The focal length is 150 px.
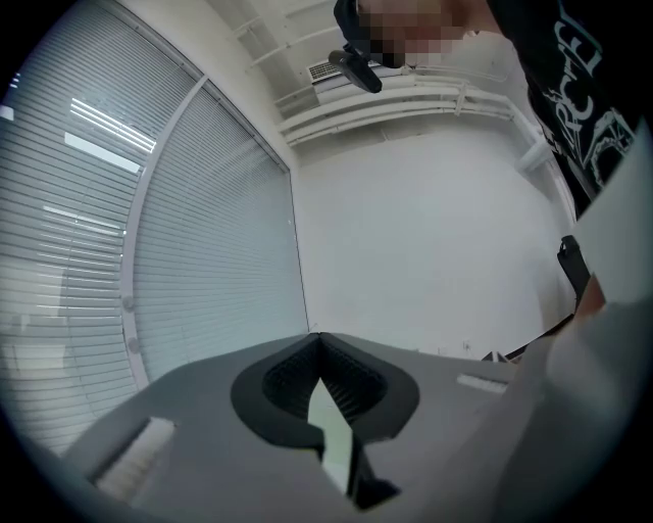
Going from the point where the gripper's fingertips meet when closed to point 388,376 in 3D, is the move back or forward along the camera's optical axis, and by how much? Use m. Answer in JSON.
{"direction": "back", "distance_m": 0.054}

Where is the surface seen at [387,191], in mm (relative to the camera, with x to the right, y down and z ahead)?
(645, -760, 1530)

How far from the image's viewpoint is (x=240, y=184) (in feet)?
2.704

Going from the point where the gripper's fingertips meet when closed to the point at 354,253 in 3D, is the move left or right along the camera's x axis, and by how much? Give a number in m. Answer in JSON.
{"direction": "right", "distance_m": 0.257}

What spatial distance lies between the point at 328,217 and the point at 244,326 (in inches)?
52.82

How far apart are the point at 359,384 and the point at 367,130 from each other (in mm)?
2626

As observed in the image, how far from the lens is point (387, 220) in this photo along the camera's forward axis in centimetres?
147.8

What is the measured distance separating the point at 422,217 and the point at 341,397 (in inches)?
66.88

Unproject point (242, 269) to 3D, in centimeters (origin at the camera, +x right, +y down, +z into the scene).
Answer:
(-45.8, 4.2, 76.1)

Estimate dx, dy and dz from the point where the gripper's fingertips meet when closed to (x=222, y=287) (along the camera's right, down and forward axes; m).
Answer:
(-0.487, 0.067, 0.510)

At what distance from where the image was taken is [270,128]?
1346 millimetres

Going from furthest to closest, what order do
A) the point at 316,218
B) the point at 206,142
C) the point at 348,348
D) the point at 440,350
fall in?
the point at 316,218
the point at 440,350
the point at 206,142
the point at 348,348

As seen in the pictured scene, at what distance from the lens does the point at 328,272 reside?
1549 millimetres

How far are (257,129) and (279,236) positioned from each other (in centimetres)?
96.9

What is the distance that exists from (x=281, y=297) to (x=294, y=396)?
3.470 ft

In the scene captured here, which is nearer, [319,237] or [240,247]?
[240,247]

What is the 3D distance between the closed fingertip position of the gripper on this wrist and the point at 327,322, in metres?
1.460

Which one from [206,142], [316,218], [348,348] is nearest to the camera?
[348,348]

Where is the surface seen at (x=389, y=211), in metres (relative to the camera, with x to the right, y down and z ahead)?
(0.633, -0.510, 1.486)

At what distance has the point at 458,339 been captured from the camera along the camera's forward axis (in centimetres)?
109.5

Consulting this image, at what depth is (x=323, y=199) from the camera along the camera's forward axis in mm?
1724

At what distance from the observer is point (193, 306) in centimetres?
45.5

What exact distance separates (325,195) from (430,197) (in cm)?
115.9

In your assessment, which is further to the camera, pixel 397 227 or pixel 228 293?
pixel 397 227

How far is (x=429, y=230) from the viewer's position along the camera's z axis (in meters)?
1.343

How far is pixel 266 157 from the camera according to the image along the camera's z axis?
3.839ft

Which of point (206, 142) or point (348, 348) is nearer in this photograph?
point (348, 348)
